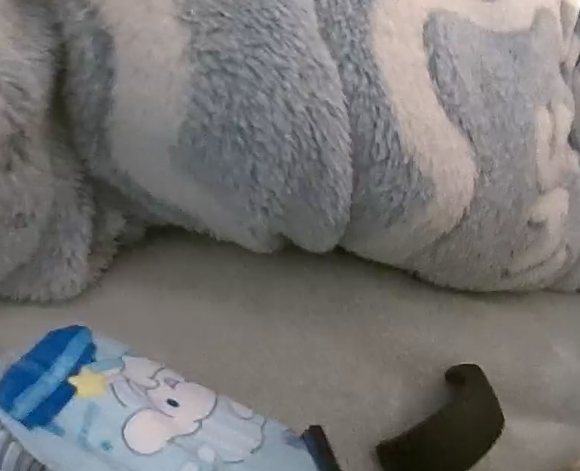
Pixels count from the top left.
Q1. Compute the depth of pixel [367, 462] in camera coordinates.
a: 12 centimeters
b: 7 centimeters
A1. a

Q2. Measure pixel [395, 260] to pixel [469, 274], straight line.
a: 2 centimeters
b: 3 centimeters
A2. b

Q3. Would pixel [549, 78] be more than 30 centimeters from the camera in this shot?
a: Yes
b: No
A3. b

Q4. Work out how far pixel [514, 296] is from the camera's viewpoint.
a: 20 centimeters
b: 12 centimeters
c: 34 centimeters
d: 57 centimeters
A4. a

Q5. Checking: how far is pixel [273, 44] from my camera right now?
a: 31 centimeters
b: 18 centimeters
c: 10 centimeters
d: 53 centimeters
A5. c

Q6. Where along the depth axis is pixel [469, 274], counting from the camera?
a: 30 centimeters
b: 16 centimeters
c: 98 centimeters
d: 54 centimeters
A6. b

